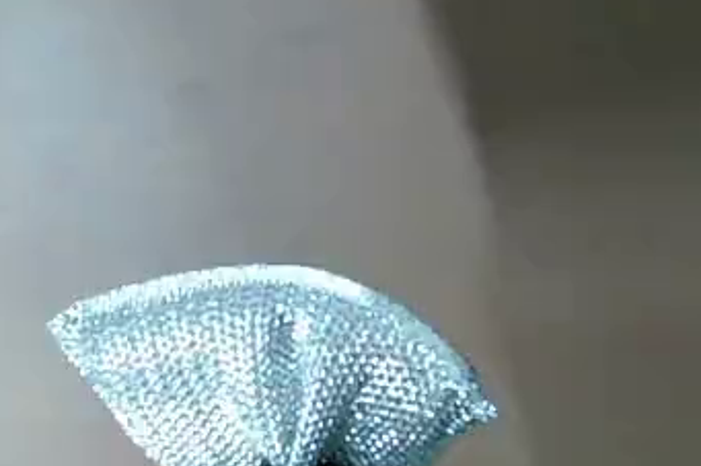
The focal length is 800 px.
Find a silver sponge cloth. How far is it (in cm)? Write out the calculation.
Pixel: (229, 370)
Endpoints: (78, 367), (442, 445)
Span in the image = sqrt((442 - 78)^2 + (445 - 367)^2) = 372 px
True span ≈ 7.3 cm
Distance from the camera = focal length * true span / span in the image = 800 * 7.3 / 372 = 15.7 cm
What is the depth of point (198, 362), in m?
0.15
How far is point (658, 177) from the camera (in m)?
0.23
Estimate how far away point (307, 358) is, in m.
0.14
